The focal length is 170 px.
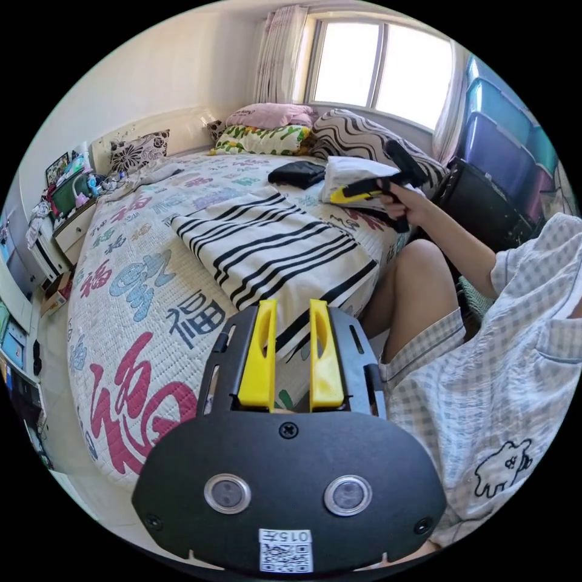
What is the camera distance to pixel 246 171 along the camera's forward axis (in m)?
0.719

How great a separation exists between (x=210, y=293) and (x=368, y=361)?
0.271m

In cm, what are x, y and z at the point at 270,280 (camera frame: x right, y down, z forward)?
(-3.9, -2.8, 28.2)

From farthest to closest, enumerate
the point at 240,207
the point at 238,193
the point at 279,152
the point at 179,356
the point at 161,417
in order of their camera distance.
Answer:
the point at 279,152 → the point at 238,193 → the point at 240,207 → the point at 179,356 → the point at 161,417

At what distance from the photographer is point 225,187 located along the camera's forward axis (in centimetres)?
57.4

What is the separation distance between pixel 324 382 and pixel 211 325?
0.215 meters

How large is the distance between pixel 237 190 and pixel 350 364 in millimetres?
689

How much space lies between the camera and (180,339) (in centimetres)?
21.5

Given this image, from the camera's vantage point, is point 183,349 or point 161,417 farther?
point 183,349

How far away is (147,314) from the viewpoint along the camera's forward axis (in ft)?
0.769

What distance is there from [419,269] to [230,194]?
25.36 inches

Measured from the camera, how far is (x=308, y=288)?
11.27 inches

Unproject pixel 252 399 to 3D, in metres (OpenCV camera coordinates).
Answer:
(-0.017, 0.042, 0.061)

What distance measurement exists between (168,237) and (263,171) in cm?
63.1

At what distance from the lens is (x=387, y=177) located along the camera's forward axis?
0.253 m

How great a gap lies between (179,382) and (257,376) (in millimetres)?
186

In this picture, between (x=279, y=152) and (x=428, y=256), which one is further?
(x=279, y=152)

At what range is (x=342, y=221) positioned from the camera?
0.462m

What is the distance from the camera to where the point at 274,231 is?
1.204ft

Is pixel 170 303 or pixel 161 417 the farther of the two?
pixel 170 303

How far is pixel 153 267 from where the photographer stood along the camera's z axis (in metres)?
0.303

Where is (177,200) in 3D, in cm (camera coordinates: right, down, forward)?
(-44.6, -37.0, 49.9)

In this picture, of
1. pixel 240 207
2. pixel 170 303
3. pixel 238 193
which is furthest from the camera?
pixel 238 193
